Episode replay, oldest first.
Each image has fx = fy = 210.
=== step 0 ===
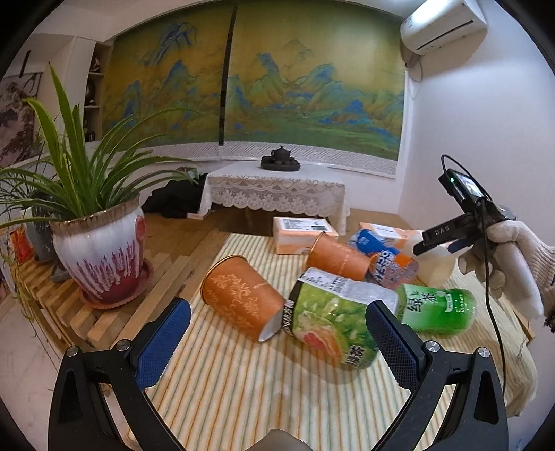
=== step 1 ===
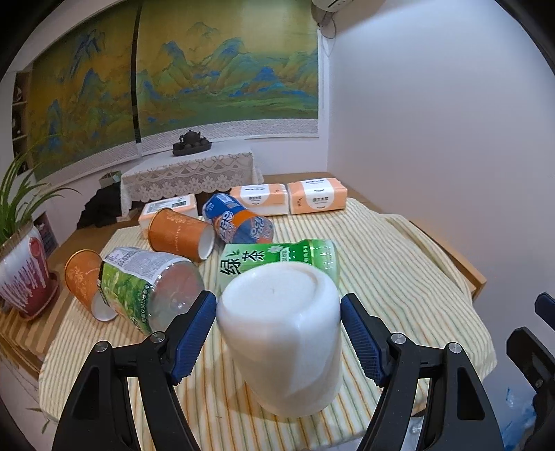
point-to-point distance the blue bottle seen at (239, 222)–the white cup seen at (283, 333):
20 centimetres.
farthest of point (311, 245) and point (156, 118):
Point (156, 118).
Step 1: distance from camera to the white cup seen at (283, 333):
9 centimetres.
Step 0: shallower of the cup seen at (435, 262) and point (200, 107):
The cup seen at (435, 262).
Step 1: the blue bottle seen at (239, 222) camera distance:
27 centimetres.
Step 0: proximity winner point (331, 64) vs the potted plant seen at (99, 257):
The potted plant seen at (99, 257).
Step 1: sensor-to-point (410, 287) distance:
24 centimetres.
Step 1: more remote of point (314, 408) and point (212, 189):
Point (212, 189).
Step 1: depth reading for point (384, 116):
98 centimetres.
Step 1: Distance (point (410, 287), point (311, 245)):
16 centimetres.
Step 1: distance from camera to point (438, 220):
78 centimetres.
